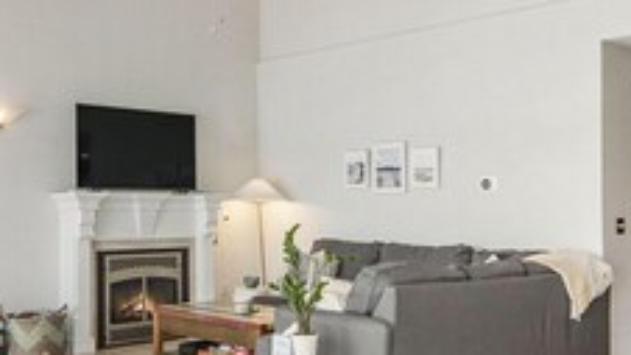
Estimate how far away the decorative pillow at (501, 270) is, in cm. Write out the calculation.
Edges: (468, 271), (526, 267)
Physical size ≈ 33.6 cm
Size in pixels = √((526 − 468)² + (271 − 267)²) = 58 px
Focal length ≈ 870 px
Depth = focal length × physical size / size in pixels = 870 × 33.6 / 58 = 504.0 cm
